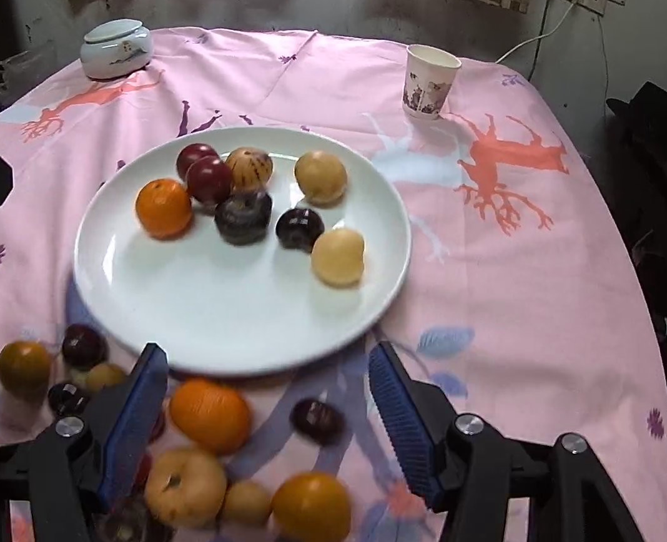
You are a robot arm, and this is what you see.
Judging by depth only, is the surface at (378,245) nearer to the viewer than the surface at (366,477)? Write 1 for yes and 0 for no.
0
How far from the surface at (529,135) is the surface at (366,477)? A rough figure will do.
Approx. 45 cm
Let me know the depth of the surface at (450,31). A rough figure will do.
Approx. 96 cm
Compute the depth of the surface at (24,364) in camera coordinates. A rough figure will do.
Approx. 18 cm
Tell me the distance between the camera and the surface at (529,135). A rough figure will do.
Approx. 44 cm
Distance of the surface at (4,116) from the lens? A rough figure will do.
Approx. 42 cm
